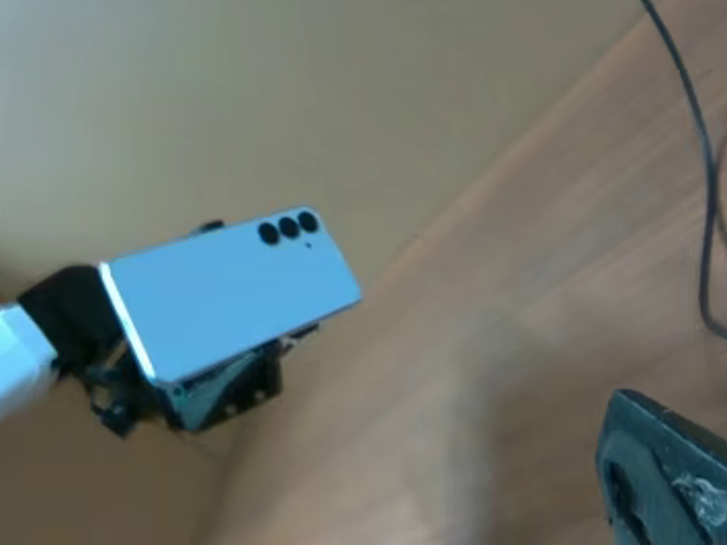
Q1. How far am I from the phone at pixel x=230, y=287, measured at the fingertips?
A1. 26.4 centimeters.

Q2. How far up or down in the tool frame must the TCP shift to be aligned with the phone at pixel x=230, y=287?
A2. 13.2 centimeters down.

